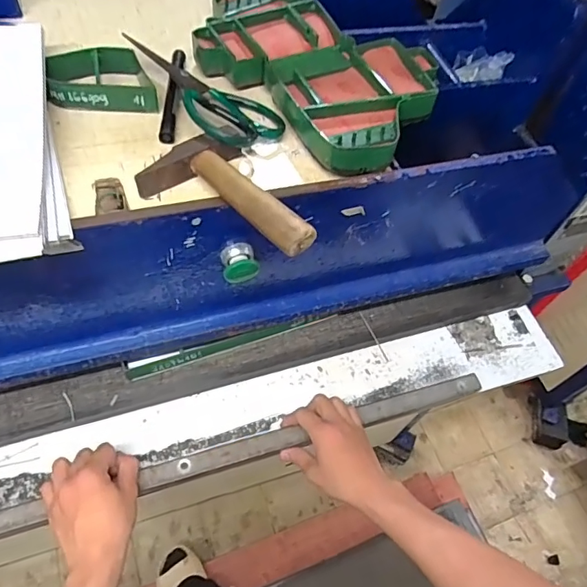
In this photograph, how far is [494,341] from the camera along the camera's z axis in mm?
751

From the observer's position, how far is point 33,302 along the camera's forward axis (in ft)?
1.589

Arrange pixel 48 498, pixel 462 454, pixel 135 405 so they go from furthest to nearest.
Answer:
pixel 462 454 > pixel 135 405 > pixel 48 498

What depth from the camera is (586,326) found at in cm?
147.7

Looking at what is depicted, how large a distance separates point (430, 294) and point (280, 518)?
116.9 cm

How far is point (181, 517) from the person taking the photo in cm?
147.0

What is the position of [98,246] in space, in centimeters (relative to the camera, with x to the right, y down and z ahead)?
(-17.5, -4.2, 43.9)

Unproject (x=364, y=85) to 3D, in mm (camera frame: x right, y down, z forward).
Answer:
(78, -229, 538)

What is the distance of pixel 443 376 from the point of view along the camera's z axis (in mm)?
700

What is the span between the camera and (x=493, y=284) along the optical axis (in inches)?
29.77

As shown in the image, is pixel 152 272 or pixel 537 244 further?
pixel 537 244

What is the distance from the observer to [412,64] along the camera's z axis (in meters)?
0.546

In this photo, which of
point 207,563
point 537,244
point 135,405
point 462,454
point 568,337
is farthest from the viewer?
point 462,454

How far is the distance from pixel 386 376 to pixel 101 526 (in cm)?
40.0

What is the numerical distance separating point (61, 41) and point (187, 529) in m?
1.340

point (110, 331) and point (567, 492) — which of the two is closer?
point (110, 331)

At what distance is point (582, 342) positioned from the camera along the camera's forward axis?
59.40 inches

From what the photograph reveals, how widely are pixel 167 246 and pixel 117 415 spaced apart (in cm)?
25.7

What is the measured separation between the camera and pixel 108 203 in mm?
463

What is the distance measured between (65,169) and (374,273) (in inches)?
15.27

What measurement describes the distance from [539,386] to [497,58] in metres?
1.386

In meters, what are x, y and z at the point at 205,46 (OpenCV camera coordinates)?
(-0.096, -0.272, 0.538)

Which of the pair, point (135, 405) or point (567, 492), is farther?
point (567, 492)
